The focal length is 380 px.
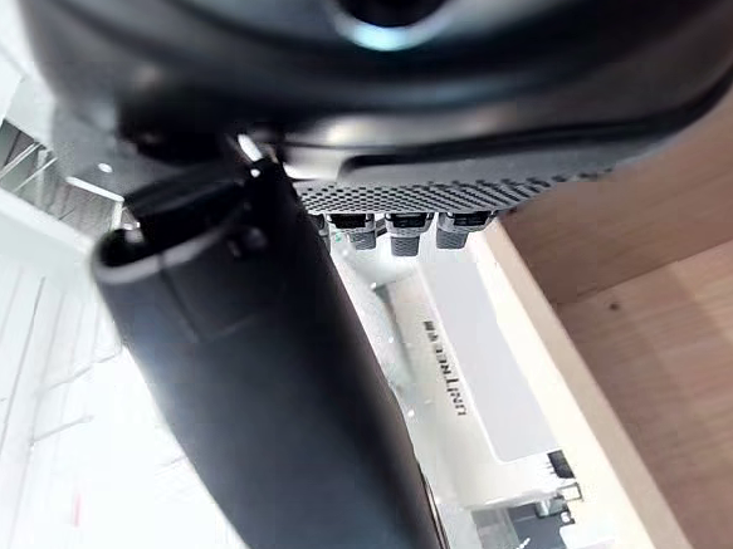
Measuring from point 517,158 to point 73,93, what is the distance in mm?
60

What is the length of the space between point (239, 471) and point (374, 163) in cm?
5.7

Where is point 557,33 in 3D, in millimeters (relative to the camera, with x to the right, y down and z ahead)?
(21, -26, 42)

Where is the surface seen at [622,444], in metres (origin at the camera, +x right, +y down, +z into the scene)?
(0.138, 0.091, 0.202)

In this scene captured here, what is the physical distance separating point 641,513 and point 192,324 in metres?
0.237

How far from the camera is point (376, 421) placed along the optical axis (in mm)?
76

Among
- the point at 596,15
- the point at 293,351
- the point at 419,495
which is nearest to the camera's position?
the point at 596,15

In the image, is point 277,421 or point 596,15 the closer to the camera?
point 596,15

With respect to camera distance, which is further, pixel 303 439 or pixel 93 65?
pixel 303 439

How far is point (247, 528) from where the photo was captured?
7.1 centimetres

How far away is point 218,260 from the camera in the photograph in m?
0.052

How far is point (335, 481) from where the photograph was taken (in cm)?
7.1

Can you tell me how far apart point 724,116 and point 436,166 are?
15.91 inches

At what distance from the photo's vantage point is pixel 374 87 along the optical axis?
47 millimetres

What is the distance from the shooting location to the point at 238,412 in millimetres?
61

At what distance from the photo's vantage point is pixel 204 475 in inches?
2.53

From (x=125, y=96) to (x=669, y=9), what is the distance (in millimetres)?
63

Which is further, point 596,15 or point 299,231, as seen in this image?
point 299,231

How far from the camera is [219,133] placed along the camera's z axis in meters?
0.052

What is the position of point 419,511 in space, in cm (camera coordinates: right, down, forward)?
(1.2, 5.5, 8.7)

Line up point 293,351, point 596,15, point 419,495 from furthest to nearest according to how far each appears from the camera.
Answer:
point 419,495
point 293,351
point 596,15

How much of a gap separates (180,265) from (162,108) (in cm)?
2.0

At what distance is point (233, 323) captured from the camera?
0.181 ft
